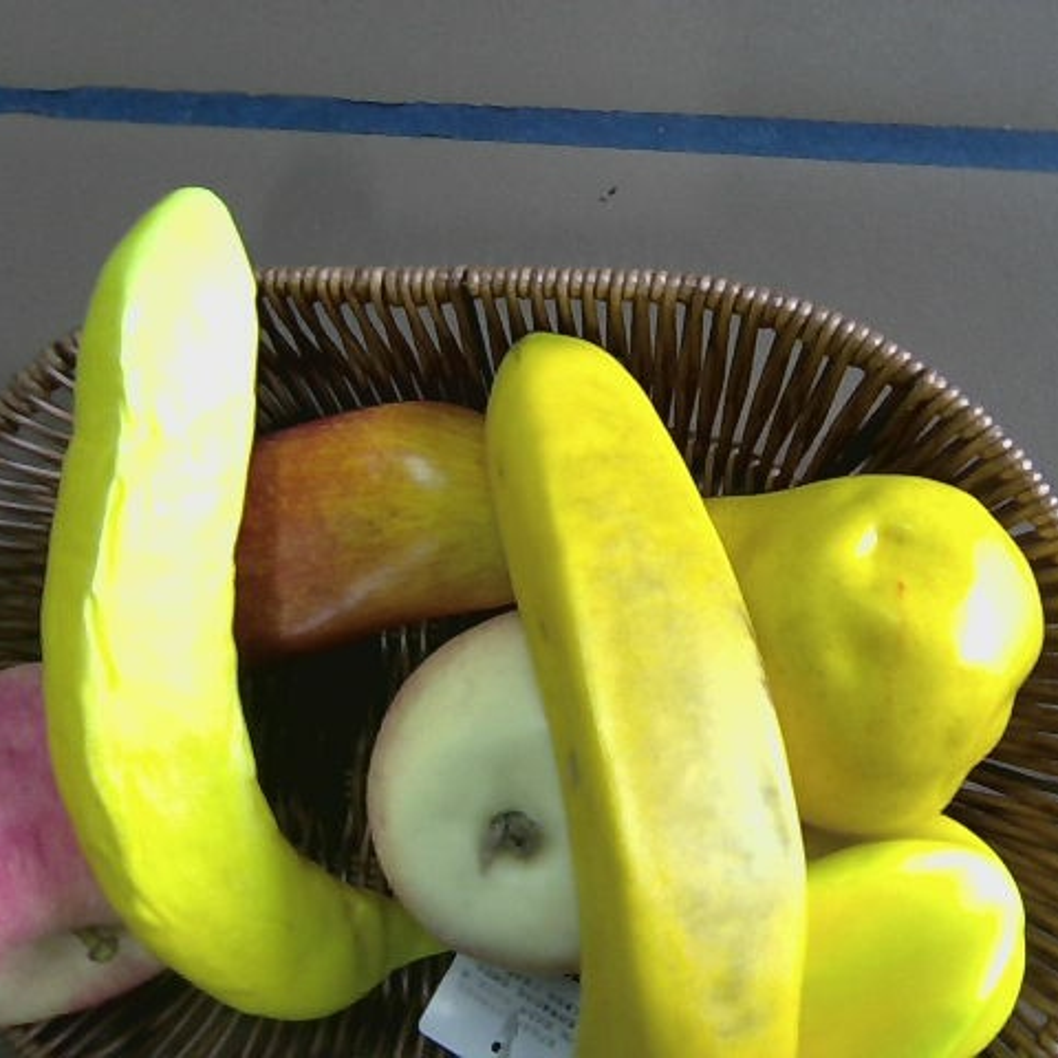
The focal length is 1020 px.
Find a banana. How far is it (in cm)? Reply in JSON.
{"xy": [666, 739], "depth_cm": 17.8}
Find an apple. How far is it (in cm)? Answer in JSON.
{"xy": [466, 810], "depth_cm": 20.7}
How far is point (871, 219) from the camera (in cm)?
26.7
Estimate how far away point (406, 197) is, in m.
0.289
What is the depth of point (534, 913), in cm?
20.5
